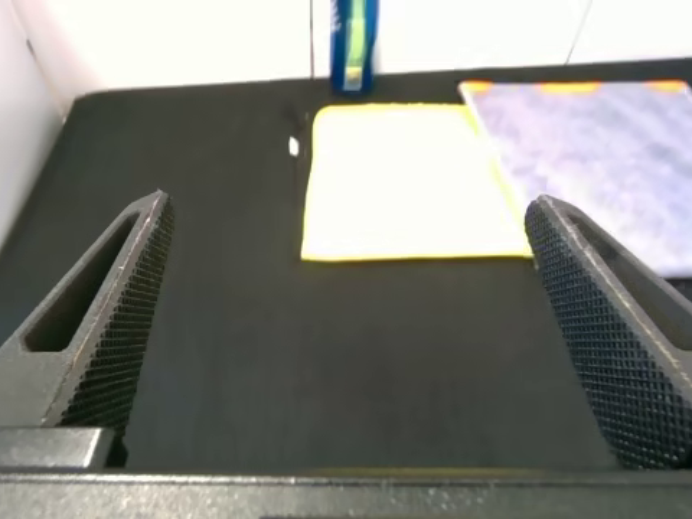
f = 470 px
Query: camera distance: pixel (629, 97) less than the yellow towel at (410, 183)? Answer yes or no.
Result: No
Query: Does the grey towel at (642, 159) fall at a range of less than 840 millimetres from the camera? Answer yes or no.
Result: Yes
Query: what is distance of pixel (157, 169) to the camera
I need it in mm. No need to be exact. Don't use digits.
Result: Five hundred fifty-three millimetres
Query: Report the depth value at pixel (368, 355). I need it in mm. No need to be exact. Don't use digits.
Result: Three hundred ninety-eight millimetres
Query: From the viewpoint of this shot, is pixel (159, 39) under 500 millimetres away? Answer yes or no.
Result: No
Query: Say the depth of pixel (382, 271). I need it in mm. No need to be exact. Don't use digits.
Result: Four hundred sixty-five millimetres
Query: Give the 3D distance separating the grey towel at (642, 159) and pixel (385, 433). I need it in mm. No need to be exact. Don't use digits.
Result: Four hundred eighty-seven millimetres
